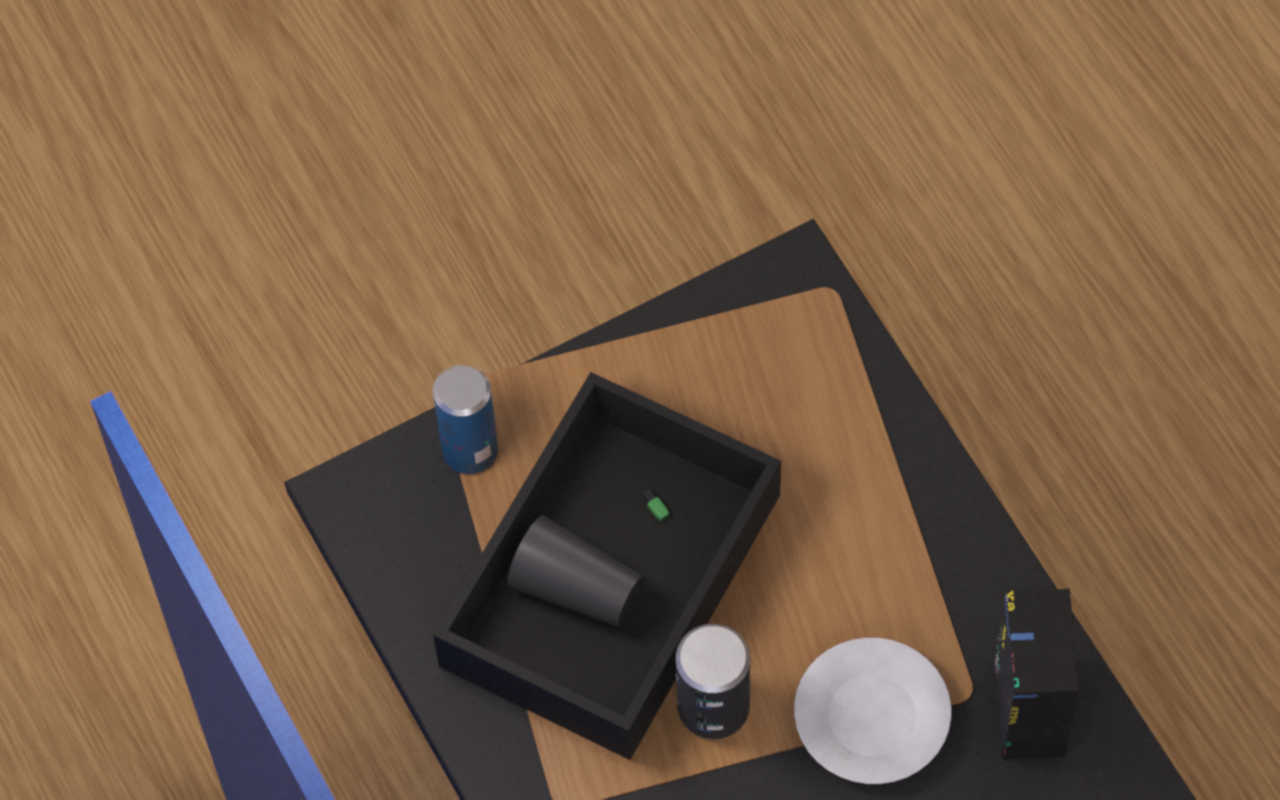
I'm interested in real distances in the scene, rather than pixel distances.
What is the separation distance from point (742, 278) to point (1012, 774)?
0.56m

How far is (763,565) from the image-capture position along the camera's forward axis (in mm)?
3543

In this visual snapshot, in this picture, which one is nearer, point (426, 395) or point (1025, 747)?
point (1025, 747)

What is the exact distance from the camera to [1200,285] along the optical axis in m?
4.43

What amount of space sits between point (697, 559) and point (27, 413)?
45.20 inches

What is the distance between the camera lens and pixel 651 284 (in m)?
4.45

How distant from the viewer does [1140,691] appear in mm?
4211

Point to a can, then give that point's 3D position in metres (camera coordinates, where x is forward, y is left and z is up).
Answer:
[466, 419], at (3.481, 0.159, -0.018)

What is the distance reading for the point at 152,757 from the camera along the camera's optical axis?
420.2 centimetres

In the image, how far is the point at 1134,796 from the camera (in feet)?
11.28

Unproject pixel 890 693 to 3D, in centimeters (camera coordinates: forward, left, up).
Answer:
(347.9, -22.9, -26.8)

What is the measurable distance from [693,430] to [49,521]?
108.9cm

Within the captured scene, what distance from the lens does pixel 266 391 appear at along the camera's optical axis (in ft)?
14.43

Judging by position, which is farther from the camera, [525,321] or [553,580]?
[525,321]

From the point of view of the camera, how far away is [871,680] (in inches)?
137.22

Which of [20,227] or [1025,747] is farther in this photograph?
[20,227]

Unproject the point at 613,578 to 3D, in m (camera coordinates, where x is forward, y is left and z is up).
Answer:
(3.467, 0.024, -0.163)

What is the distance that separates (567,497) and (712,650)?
274 mm
